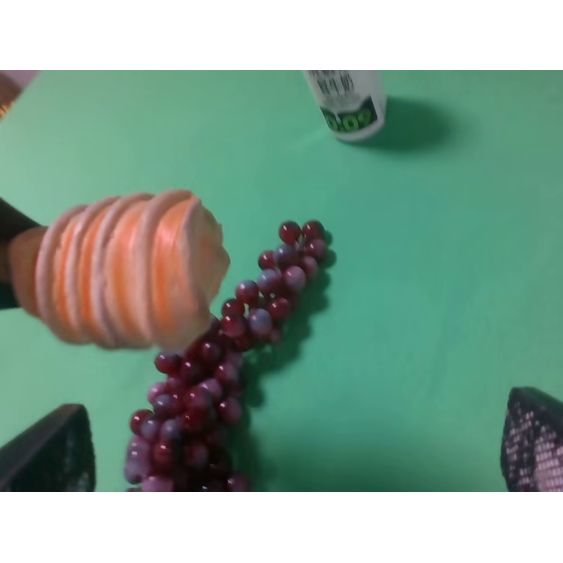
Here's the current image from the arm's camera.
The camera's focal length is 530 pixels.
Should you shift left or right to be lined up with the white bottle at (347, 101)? right
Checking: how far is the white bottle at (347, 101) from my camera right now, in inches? 18.1 inches
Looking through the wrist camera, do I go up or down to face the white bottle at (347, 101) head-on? up
